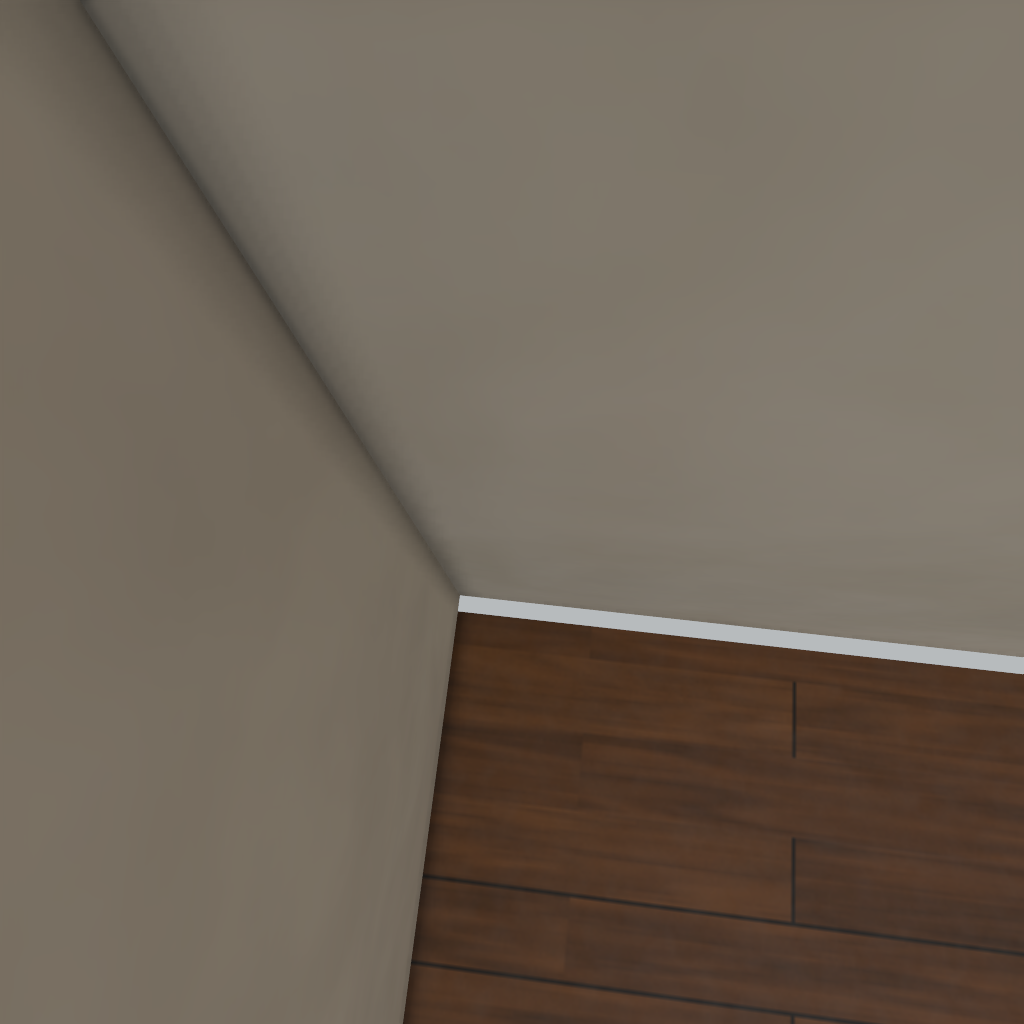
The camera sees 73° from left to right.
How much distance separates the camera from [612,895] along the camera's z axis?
1151 millimetres

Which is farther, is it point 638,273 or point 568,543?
point 568,543

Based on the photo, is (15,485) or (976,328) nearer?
(15,485)

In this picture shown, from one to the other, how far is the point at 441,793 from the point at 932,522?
93.0 cm

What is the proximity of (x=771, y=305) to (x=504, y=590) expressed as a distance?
2.983 feet

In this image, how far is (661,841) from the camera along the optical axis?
1.171 m

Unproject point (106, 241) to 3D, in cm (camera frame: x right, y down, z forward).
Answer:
(-12.6, -8.4, 21.3)

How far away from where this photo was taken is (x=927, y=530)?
0.574 meters

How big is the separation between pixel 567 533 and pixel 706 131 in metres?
0.534

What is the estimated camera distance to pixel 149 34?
200 millimetres

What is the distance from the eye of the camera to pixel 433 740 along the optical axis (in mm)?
1122

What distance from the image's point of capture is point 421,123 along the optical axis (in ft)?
0.721

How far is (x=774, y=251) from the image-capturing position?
260mm

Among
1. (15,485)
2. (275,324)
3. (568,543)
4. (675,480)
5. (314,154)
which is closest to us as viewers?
(15,485)

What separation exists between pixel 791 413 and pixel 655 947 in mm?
1072

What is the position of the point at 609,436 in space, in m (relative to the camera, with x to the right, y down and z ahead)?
(0.065, -0.050, 0.455)

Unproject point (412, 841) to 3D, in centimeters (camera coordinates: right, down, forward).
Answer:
(-14.5, 48.2, 100.3)

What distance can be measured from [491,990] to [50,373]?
123.8cm

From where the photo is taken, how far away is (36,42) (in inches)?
7.01

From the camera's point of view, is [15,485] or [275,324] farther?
[275,324]

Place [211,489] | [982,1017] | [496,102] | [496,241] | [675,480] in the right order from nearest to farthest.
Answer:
[496,102]
[496,241]
[211,489]
[675,480]
[982,1017]

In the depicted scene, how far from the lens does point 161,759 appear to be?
0.277m

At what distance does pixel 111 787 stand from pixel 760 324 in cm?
32.0
